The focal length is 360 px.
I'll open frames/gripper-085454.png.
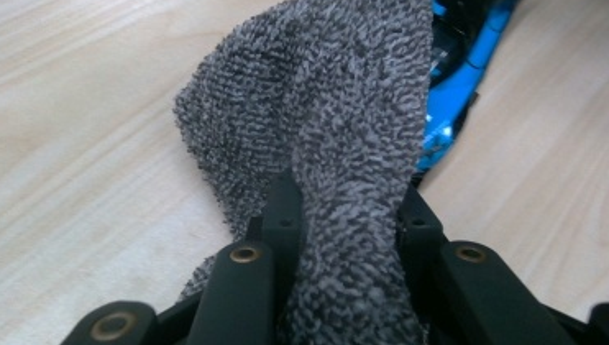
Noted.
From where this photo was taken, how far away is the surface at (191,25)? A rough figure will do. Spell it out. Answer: six inches
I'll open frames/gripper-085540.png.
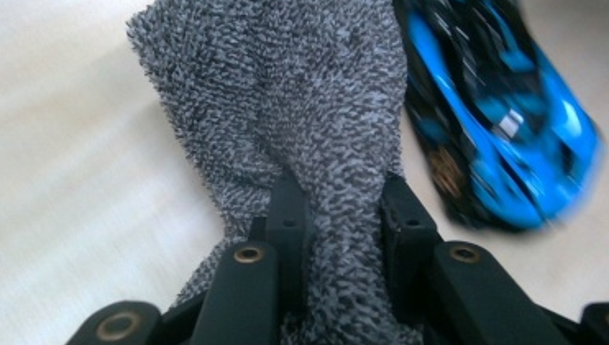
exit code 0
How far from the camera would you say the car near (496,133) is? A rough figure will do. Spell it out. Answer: six inches
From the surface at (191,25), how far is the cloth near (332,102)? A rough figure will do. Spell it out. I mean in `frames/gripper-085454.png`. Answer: four inches
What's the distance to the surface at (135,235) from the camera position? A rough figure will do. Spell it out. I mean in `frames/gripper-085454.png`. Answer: five inches
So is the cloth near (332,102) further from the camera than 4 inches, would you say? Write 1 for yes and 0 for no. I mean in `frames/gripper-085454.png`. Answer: 0
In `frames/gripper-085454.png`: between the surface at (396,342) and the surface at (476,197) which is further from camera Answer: the surface at (476,197)
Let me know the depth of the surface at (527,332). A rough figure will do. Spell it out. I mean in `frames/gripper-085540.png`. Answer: two inches
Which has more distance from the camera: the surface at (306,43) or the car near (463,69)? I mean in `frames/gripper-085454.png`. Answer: the car near (463,69)
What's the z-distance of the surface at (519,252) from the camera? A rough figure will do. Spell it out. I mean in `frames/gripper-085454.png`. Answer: five inches
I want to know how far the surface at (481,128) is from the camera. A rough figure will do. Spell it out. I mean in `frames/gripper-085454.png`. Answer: six inches
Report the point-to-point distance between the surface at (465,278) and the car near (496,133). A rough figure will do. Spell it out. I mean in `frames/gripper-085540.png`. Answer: four inches
